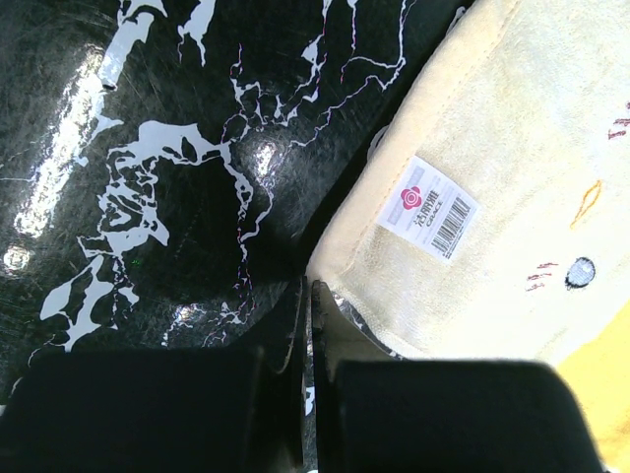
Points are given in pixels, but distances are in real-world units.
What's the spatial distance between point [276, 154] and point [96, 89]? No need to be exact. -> 6 centimeters
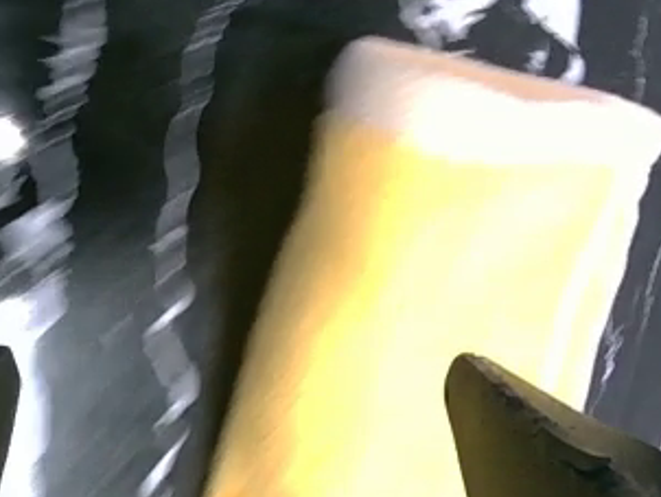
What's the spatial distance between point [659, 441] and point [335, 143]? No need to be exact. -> 18 centimeters
